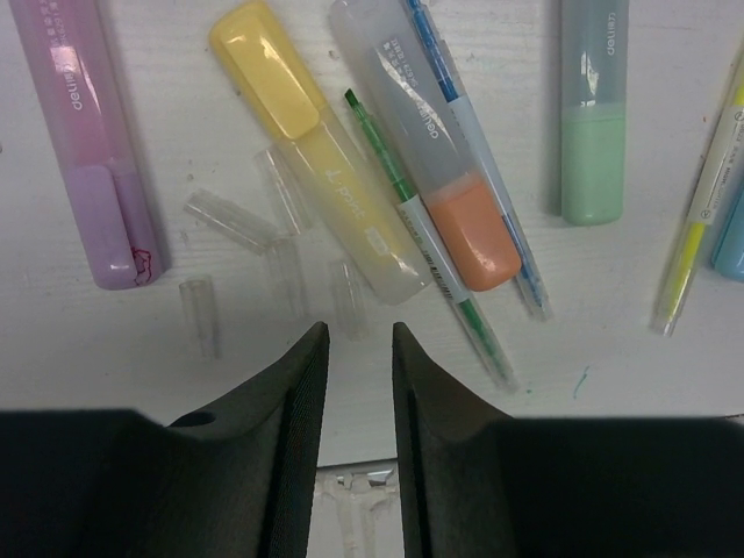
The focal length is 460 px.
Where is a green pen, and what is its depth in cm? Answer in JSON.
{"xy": [412, 209], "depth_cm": 17.4}
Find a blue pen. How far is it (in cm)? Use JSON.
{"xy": [440, 61], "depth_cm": 16.5}
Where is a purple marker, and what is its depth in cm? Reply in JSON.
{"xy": [61, 31], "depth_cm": 14.1}
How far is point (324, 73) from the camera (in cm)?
16.4
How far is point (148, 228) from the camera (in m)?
0.163
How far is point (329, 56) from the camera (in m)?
0.163
